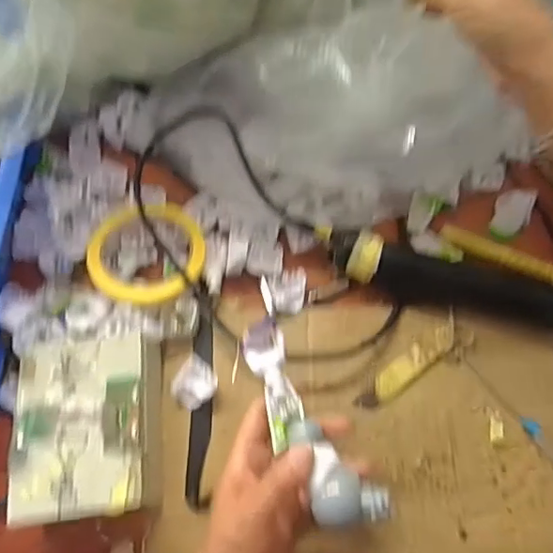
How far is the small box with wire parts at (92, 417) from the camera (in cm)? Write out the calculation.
Edge pixels: (84, 339), (83, 518)
Actual size ≈ 13.6 cm
Size in pixels = √((84 - 83)² + (518 - 339)²) = 179 px
Focal length ≈ 540 px
Depth = focal length × actual size / size in pixels = 540 × 13.6 / 179 = 41.0 cm
